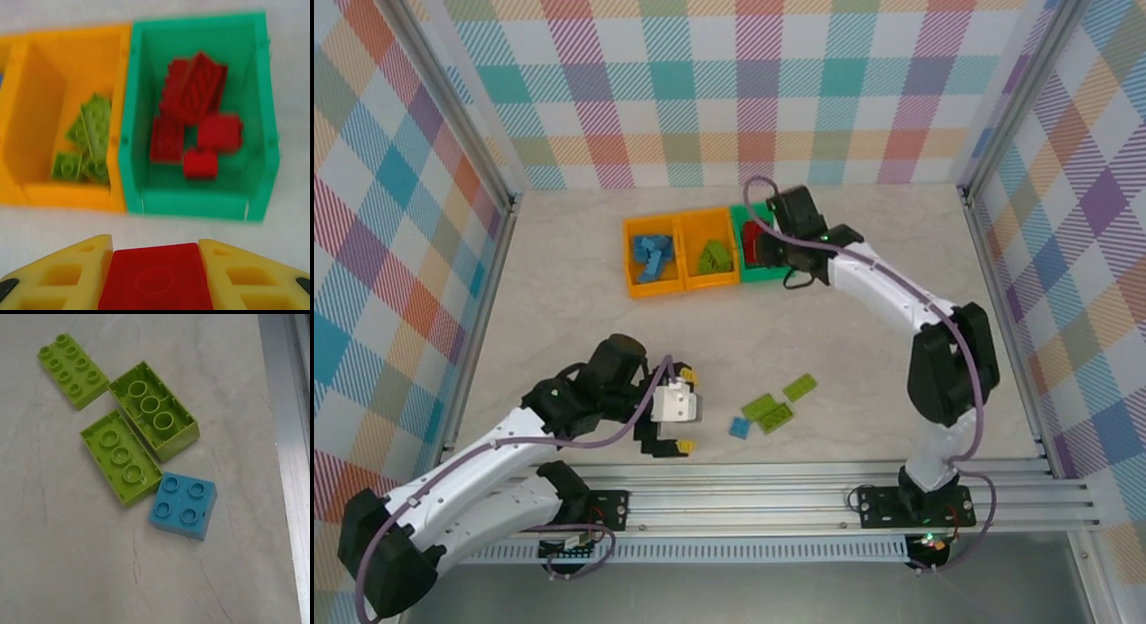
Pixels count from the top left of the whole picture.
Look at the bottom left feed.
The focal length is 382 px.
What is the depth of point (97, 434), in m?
0.262
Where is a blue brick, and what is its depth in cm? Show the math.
Pixel: (184, 506)
Edges: (175, 532), (191, 476)
Span in the image = √((191 - 175)² + (532 - 476)²) = 58 px
Actual span ≈ 3.4 cm
Depth = focal length · actual span / span in the image = 382 · 3.4 / 58 = 22.4 cm
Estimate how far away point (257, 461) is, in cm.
24.1
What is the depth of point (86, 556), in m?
0.241
